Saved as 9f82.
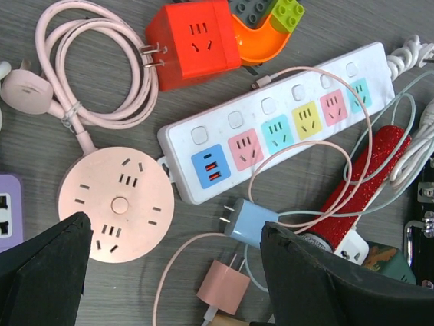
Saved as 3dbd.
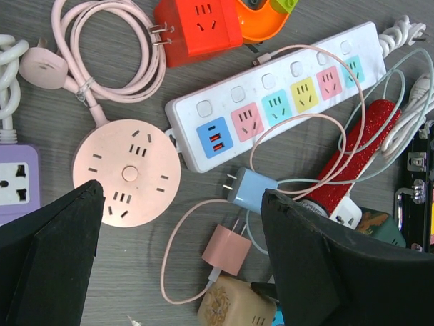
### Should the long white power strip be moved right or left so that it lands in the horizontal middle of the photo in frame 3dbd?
left

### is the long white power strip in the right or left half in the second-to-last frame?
right

